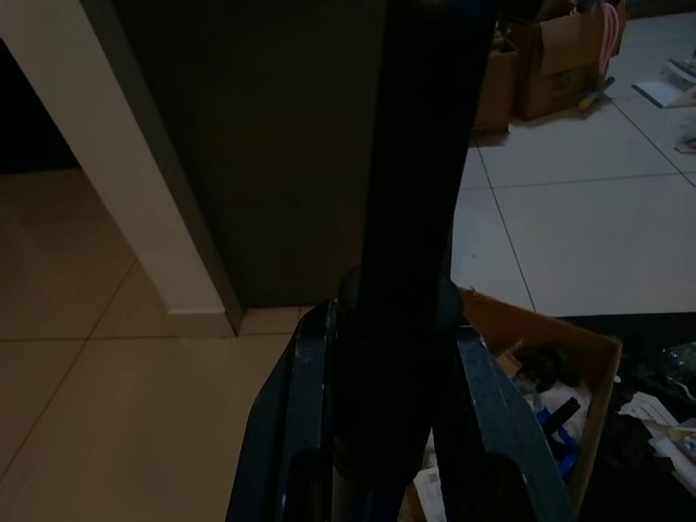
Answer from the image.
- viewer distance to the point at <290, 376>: 7.6 centimetres.
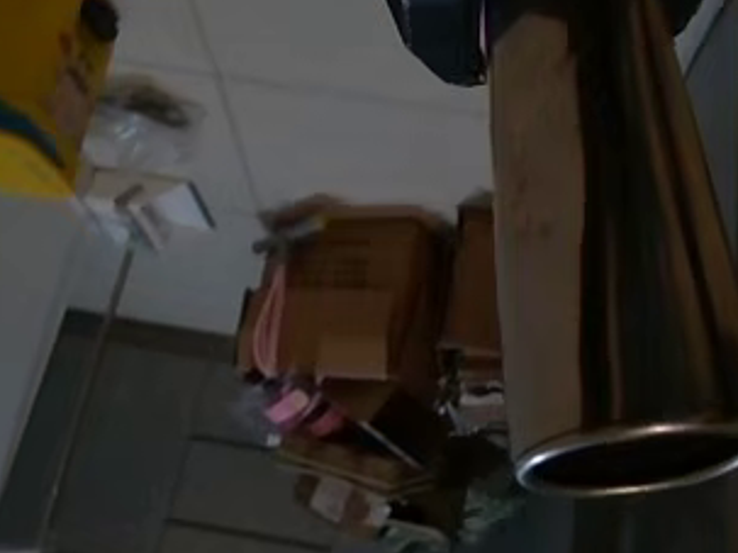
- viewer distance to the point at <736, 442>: 7.2 centimetres.
